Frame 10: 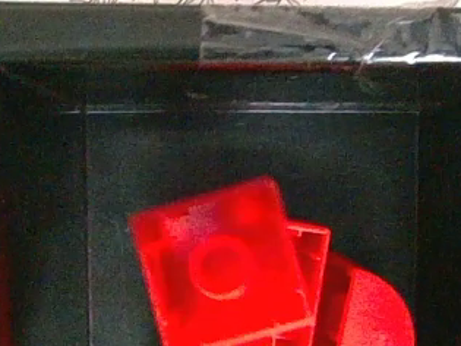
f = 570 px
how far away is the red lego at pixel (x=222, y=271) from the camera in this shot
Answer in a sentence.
It's 5.3 inches away.
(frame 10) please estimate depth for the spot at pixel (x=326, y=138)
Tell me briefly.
Looks like 6.6 inches.
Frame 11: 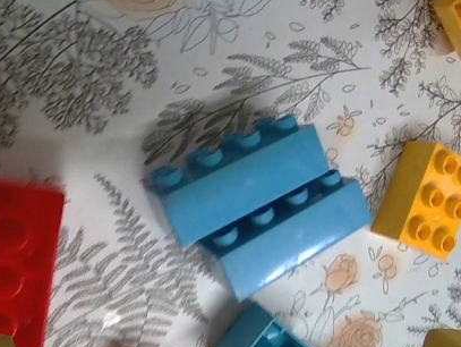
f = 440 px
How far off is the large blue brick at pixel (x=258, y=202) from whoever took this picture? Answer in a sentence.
It's 6.2 inches away.
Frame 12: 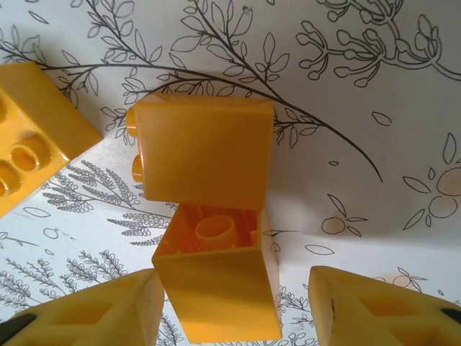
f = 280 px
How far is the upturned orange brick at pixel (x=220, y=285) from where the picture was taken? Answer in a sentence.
Its depth is about 3.2 inches.
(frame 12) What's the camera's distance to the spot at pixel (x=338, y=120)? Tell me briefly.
Roughly 3.4 inches.
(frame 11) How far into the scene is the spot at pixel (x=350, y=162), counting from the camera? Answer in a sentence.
I'd estimate 8.2 inches.
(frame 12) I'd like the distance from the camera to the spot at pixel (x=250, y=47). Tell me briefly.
3.2 inches.
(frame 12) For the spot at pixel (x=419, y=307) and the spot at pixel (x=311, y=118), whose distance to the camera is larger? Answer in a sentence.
The spot at pixel (x=311, y=118) is further.
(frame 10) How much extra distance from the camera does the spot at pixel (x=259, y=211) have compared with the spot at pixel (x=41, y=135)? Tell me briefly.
Just about 0.8 inches.
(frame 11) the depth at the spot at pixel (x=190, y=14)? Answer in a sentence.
The camera is 6.9 inches from the spot at pixel (x=190, y=14).
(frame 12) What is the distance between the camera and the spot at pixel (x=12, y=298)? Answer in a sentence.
I'd say 5.7 inches.
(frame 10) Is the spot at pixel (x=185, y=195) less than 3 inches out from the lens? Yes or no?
No
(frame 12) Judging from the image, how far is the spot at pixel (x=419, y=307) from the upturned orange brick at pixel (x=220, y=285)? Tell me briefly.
About 1.9 inches, straight-line.
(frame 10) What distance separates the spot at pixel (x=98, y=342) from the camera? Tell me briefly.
6.5 inches from the camera.
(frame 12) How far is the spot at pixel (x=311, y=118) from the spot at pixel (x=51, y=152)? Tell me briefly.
About 3.1 inches apart.
